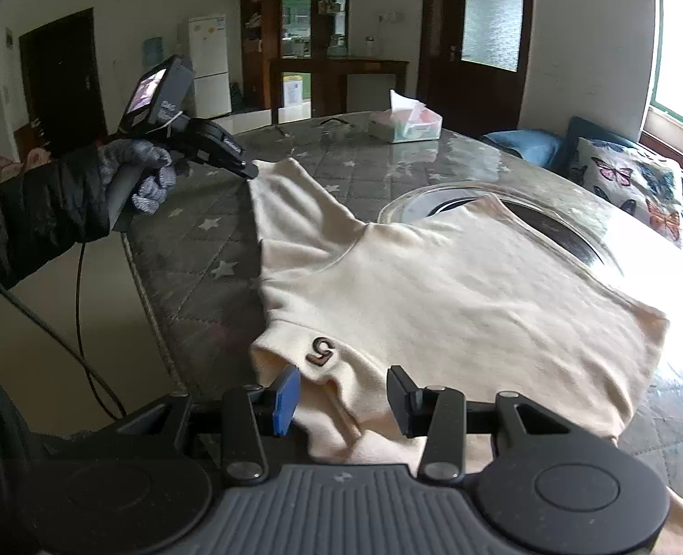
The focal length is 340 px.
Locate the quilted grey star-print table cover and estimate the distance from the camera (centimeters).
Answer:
(199, 259), 29.7 centimeters

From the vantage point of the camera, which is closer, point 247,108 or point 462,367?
point 462,367

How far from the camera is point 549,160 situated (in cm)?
134.7

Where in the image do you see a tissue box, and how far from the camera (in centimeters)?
[406,122], 56.3 centimeters

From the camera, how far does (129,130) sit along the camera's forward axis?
0.286 metres

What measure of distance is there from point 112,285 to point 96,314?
198 millimetres

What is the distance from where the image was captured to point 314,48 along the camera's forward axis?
109.41 inches

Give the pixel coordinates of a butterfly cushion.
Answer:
(631, 187)

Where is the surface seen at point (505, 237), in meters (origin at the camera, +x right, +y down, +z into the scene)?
(0.182, -0.046, 0.339)

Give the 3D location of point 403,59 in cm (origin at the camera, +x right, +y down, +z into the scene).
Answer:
(47.8, -171.4, 218.4)

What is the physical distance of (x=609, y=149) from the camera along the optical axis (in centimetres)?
112.7

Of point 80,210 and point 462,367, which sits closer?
point 462,367

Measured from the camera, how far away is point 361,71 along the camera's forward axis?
83.28 inches

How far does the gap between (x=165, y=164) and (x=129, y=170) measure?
1.70 inches

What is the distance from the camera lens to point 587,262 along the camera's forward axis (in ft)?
1.042

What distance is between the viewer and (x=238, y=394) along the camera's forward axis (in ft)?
0.282

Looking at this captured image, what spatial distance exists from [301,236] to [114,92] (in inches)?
180.44

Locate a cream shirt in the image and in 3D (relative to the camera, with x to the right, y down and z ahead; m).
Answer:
(433,295), at (0.072, 0.014, 0.257)

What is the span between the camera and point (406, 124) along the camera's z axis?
56.4 centimetres

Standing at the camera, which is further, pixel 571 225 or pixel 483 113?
pixel 483 113

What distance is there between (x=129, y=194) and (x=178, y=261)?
0.115m
